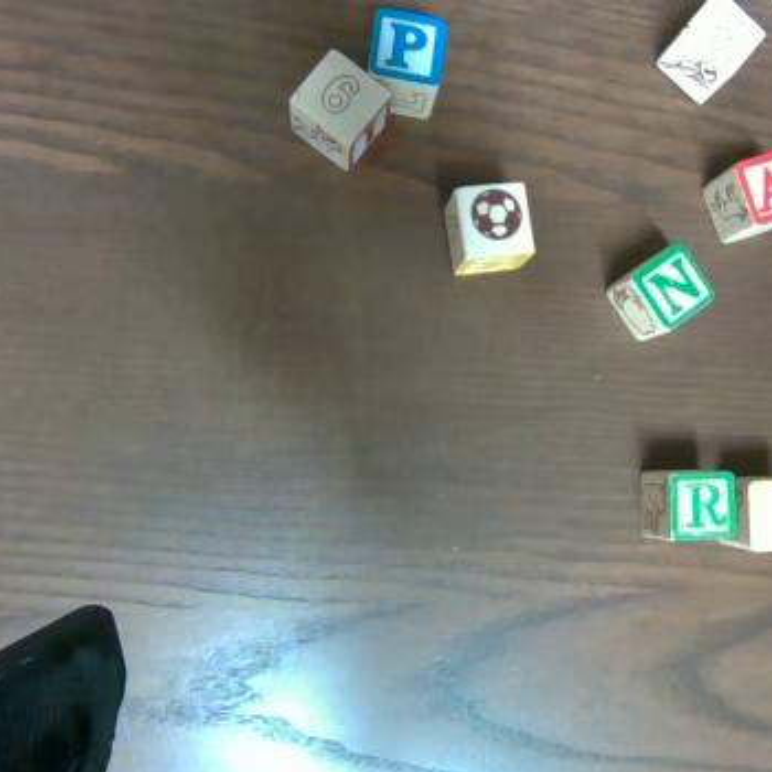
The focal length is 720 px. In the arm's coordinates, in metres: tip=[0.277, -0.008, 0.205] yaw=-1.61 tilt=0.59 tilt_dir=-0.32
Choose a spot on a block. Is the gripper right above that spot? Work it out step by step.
Block: at (409, 34)
Spot straight below the gripper: (358, 528)
Offset right in the picture ≈ 0.013 m
Offset up in the picture ≈ 0.205 m
Picture right, in the arm's axes = (cos(yaw), sin(yaw)) = (cos(-1.61), sin(-1.61)) = (-0.039, -0.999)
Picture up, in the arm's axes = (-sin(yaw), cos(yaw)) = (0.999, -0.039)
Move = offset right · picture right + offset up · picture up = 0.013 · (-0.039, -0.999) + 0.205 · (0.999, -0.039) = (0.204, -0.021) m
Goal = tip + move = (0.277, -0.008) + (0.204, -0.021) = (0.481, -0.029) m
Length of the move = √(0.204² + (-0.021)²) = 0.205 m
Lined up (within 0.02 m)? 0.205 ≥ 0.02, so no
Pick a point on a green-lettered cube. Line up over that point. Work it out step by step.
Green-lettered cube: at (662, 294)
Spot straight below the gripper: (358, 528)
Offset right in the picture ≈ 0.123 m
Offset up in the picture ≈ 0.101 m
Picture right, in the arm's axes = (cos(yaw), sin(yaw)) = (cos(-1.61), sin(-1.61)) = (-0.039, -0.999)
Picture up, in the arm's axes = (-sin(yaw), cos(yaw)) = (0.999, -0.039)
Move = offset right · picture right + offset up · picture up = 0.123 · (-0.039, -0.999) + 0.101 · (0.999, -0.039) = (0.096, -0.127) m
Goal = tip + move = (0.277, -0.008) + (0.096, -0.127) = (0.373, -0.135) m
Length of the move = √(0.096² + (-0.127)²) = 0.159 m
Lined up already (within 0.02 m)? 0.159 ≥ 0.02, so no
